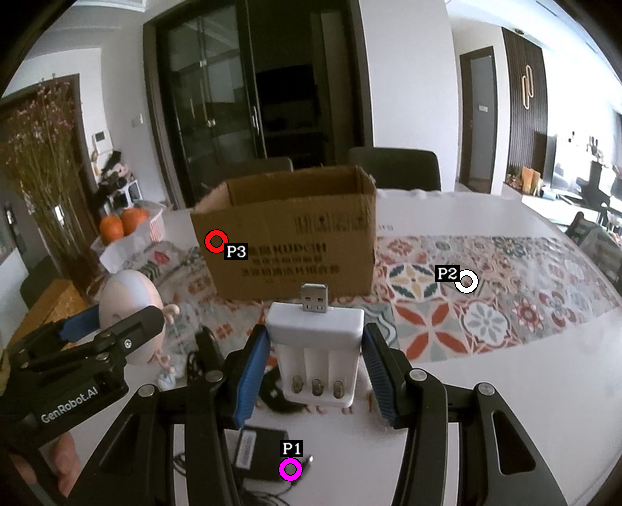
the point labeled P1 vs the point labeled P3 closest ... The point labeled P1
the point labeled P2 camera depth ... 33.5cm
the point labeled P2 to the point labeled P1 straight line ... 36.0cm
